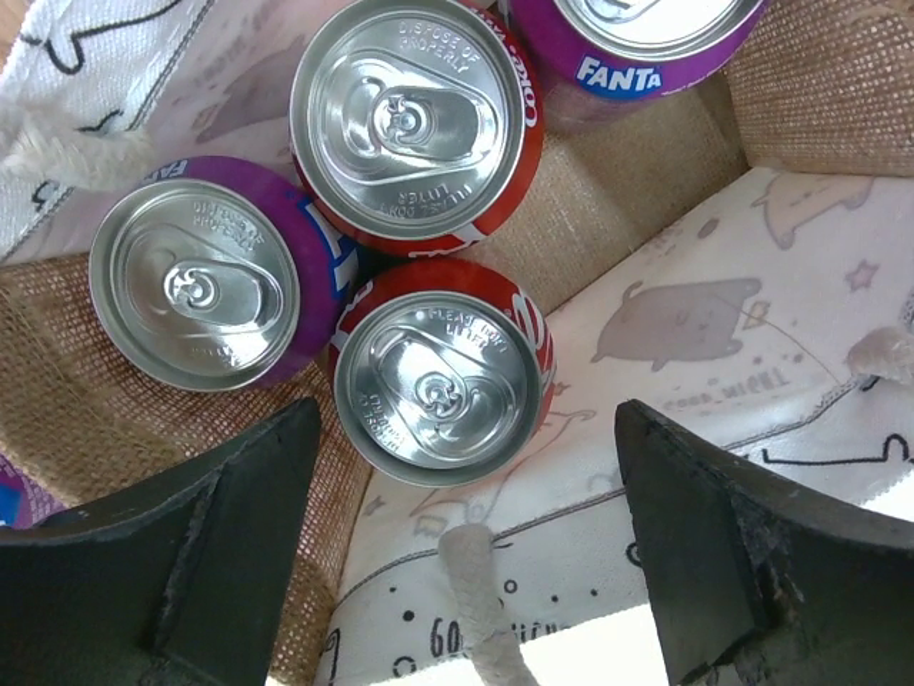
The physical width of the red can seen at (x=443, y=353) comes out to 2 in.
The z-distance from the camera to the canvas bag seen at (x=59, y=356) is 5 in.
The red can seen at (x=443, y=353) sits 6 in from the camera.
